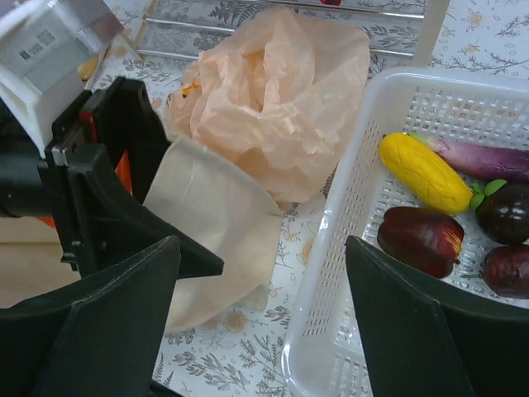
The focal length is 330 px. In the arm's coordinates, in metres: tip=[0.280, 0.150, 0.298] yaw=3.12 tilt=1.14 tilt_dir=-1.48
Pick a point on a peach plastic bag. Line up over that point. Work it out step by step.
Peach plastic bag: at (273, 99)
Going straight down, the gripper lands at: (310, 266)
Gap right in the image ≈ -0.022 m
Gap up in the image ≈ 0.153 m
Image right, in the arm's axes = (cos(yaw), sin(yaw)) = (cos(3.12), sin(3.12)) = (-1.000, 0.022)
Image up, in the arm's axes = (-sin(yaw), cos(yaw)) = (-0.022, -1.000)
Move = gap right * image right + gap up * image up = -0.022 * (-1.000, 0.022) + 0.153 * (-0.022, -1.000) = (0.019, -0.153) m
Target = tip + move = (0.280, 0.150) + (0.019, -0.153) = (0.299, -0.003) m
Distance to move = sqrt(0.019^2 + (-0.153)^2) = 0.154 m
Lined up to begin with (within 0.02 m)? 0.154 >= 0.02, so no
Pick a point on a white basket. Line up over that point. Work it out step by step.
White basket: at (459, 105)
Going straight down, the gripper lands at: (310, 266)
Gap right in the image ≈ 0.161 m
Gap up in the image ≈ 0.165 m
Image right, in the arm's axes = (cos(yaw), sin(yaw)) = (cos(3.12), sin(3.12)) = (-1.000, 0.022)
Image up, in the arm's axes = (-sin(yaw), cos(yaw)) = (-0.022, -1.000)
Move = gap right * image right + gap up * image up = 0.161 * (-1.000, 0.022) + 0.165 * (-0.022, -1.000) = (-0.165, -0.161) m
Target = tip + move = (0.280, 0.150) + (-0.165, -0.161) = (0.115, -0.011) m
Distance to move = sqrt((-0.165)^2 + (-0.161)^2) = 0.231 m
Lined up to begin with (within 0.02 m)? 0.231 >= 0.02, so no
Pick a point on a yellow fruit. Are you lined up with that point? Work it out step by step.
Yellow fruit: at (414, 165)
Going straight down, the gripper lands at: (310, 266)
Gap right in the image ≈ 0.115 m
Gap up in the image ≈ 0.111 m
Image right, in the arm's axes = (cos(yaw), sin(yaw)) = (cos(3.12), sin(3.12)) = (-1.000, 0.022)
Image up, in the arm's axes = (-sin(yaw), cos(yaw)) = (-0.022, -1.000)
Move = gap right * image right + gap up * image up = 0.115 * (-1.000, 0.022) + 0.111 * (-0.022, -1.000) = (-0.117, -0.108) m
Target = tip + move = (0.280, 0.150) + (-0.117, -0.108) = (0.163, 0.042) m
Distance to move = sqrt((-0.117)^2 + (-0.108)^2) = 0.159 m
Lined up (within 0.02 m)? 0.159 >= 0.02, so no
